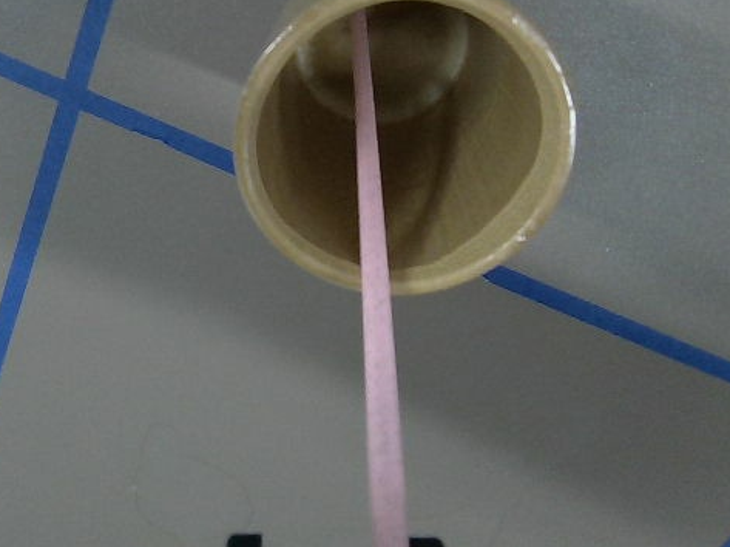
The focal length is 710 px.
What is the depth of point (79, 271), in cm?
34.6
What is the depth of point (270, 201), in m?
0.186
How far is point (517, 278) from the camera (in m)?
0.324
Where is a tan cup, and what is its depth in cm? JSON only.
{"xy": [474, 101], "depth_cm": 24.8}
